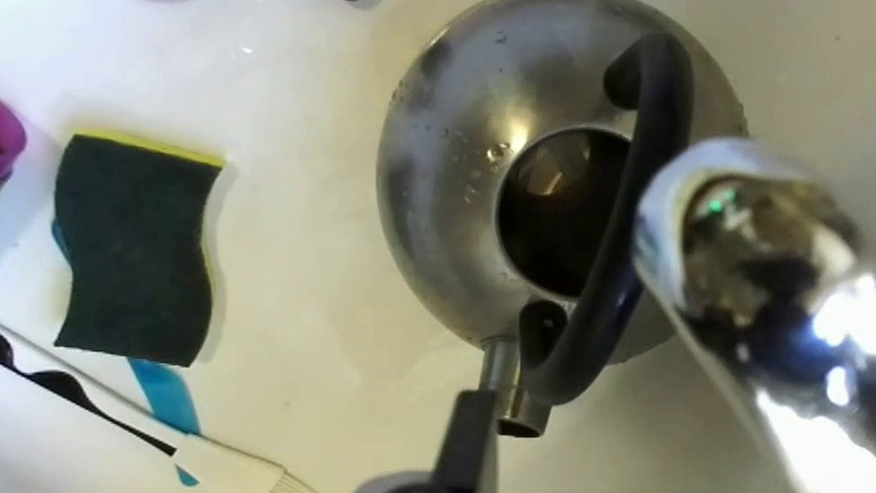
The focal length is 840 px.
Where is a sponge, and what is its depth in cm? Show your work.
Location: (134, 248)
Edge pixels: (133, 358), (144, 145)
Size in the image = √((144 − 133)² + (358 − 145)²) = 213 px
Actual size ≈ 11.5 cm
Distance = focal length × actual size ÷ size in the image = 840 × 11.5 ÷ 213 = 45.4 cm
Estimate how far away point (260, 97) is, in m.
0.44
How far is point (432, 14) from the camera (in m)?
0.44
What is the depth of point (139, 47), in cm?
42.6
